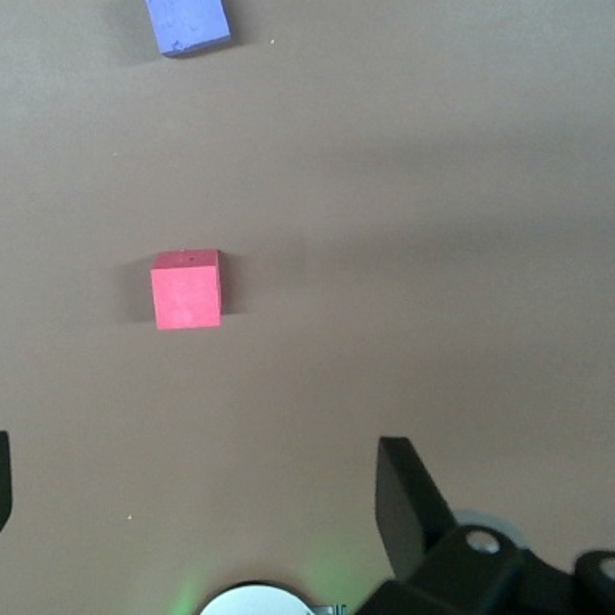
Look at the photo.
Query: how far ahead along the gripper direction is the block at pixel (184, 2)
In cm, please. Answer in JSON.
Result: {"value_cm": 37.6}
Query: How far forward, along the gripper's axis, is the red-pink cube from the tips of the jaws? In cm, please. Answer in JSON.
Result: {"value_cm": 40.8}
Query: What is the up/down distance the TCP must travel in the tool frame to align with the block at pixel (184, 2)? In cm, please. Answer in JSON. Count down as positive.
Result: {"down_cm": -22.7}
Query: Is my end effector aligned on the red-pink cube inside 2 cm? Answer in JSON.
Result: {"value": false}
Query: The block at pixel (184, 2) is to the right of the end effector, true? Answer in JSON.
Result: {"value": false}
